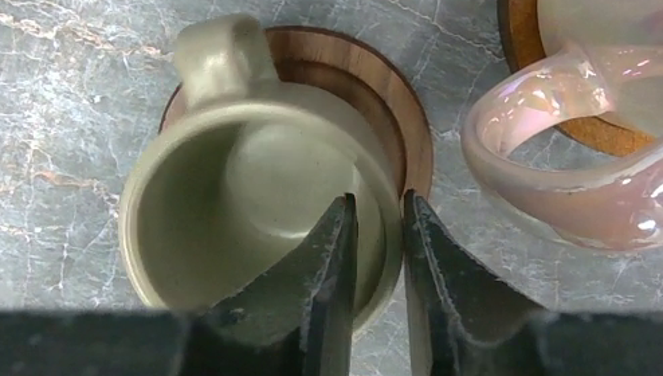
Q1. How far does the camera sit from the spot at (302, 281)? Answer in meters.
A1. 0.093 m

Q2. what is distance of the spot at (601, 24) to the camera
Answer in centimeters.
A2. 13.6 cm

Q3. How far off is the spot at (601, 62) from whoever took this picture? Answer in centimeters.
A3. 14.1 cm

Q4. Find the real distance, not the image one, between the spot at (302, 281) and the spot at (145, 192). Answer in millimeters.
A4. 61 mm

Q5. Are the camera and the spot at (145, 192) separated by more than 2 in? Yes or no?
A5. yes

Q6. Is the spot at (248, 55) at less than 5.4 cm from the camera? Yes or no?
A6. no

